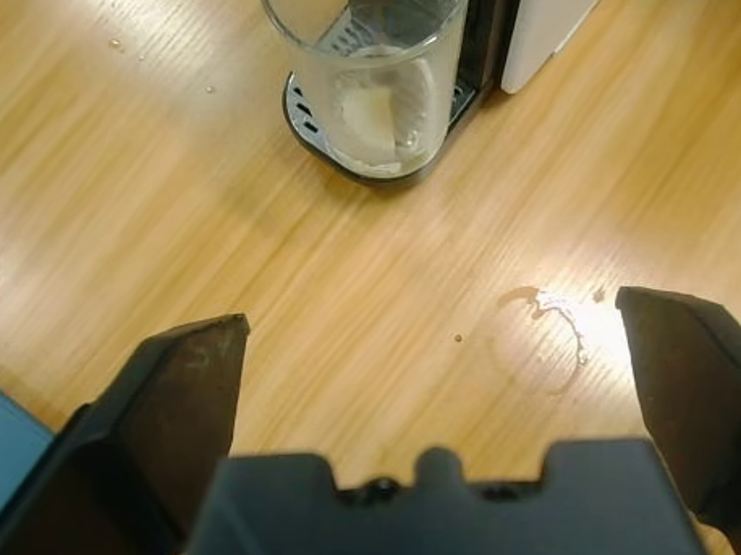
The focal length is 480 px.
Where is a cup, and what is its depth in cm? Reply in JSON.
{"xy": [364, 2], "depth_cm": 23.3}
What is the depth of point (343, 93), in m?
0.18
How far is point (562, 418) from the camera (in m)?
0.25
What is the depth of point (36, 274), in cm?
25.2
